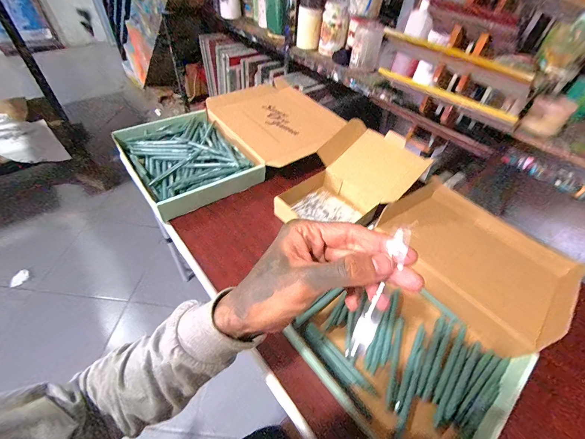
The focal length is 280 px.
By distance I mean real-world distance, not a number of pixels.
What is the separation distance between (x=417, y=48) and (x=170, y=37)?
123.5 cm

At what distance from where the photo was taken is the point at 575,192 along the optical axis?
0.65m

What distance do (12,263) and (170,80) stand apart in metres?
1.32

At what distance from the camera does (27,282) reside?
3.709 feet

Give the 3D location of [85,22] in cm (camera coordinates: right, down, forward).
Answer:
(-152.2, -144.7, 202.8)

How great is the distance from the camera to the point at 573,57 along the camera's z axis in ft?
2.33

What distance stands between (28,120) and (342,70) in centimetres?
145.6

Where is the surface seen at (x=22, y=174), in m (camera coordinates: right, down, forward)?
(-1.188, -0.197, 1.216)

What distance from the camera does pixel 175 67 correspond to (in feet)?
5.37

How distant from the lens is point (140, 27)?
1595 mm

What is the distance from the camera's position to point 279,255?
8.33 inches

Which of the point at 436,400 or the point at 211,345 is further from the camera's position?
the point at 436,400

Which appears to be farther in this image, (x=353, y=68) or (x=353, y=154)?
(x=353, y=68)

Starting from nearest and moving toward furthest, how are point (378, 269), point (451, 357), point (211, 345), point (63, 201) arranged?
point (378, 269), point (211, 345), point (451, 357), point (63, 201)

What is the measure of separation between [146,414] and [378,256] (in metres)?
0.29

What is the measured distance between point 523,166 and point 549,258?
10.21 inches

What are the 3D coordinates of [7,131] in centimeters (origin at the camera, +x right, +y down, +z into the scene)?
(-133.0, -40.9, 129.0)

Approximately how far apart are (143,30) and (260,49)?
33.11 inches

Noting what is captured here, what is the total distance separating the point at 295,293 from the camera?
0.626ft

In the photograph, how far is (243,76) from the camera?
1.30 metres

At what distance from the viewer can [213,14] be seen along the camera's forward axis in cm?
127.2

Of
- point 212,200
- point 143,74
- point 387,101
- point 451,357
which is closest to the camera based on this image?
point 451,357

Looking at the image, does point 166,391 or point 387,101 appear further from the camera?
point 387,101
